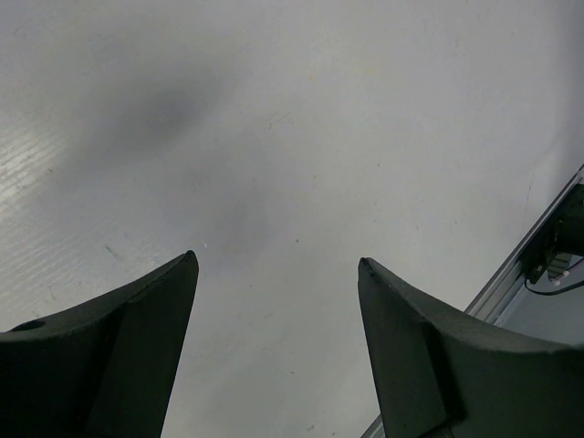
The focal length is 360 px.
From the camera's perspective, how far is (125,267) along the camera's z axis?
0.894 feet

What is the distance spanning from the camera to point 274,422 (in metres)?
0.376

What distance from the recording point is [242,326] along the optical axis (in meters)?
0.335

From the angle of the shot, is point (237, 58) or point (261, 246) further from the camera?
point (261, 246)

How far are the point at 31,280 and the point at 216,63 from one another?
20.7 centimetres

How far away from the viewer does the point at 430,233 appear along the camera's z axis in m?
0.450

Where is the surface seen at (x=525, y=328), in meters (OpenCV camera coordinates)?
(0.415, 0.189, 0.625)

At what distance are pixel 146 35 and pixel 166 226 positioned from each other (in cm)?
14.0

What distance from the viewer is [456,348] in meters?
0.062

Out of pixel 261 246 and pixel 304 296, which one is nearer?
pixel 261 246

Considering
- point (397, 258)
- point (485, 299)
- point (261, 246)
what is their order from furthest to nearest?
point (485, 299) → point (397, 258) → point (261, 246)

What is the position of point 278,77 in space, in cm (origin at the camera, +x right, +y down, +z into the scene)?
(-1.0, -12.5, 30.8)

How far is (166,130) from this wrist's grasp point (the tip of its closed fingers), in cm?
17.2

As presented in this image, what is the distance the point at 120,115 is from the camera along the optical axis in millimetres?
252

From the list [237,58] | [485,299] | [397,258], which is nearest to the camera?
[237,58]

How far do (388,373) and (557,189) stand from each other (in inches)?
26.13

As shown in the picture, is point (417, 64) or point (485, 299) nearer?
point (417, 64)

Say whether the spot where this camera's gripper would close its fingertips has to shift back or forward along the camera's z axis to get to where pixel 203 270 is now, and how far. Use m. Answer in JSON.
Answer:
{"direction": "forward", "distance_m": 0.156}

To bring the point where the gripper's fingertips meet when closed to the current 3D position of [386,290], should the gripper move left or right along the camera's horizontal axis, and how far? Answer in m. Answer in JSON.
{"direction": "right", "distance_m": 0.035}

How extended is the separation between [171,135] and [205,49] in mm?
71

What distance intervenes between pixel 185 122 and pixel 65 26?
0.094 meters

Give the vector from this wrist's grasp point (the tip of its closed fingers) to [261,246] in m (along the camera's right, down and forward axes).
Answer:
(-0.021, 0.006, 0.180)

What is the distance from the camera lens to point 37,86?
0.738 feet

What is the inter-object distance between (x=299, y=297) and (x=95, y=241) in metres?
0.194

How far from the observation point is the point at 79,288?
25.9 cm

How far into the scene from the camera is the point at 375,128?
0.373m

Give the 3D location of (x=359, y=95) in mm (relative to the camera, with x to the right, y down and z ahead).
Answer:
(69, -126, 355)
